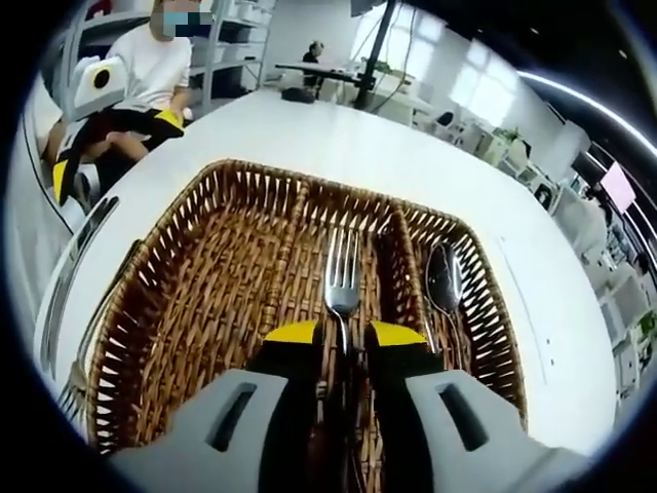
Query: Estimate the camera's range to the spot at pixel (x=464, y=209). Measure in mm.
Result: 330 mm
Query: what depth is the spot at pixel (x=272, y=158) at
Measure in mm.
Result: 283 mm
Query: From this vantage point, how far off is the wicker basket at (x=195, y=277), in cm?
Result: 13.5 cm
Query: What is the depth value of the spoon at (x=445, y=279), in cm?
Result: 17.5 cm
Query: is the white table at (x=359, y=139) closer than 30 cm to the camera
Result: No
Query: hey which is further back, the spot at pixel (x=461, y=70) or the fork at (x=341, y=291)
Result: The spot at pixel (x=461, y=70)
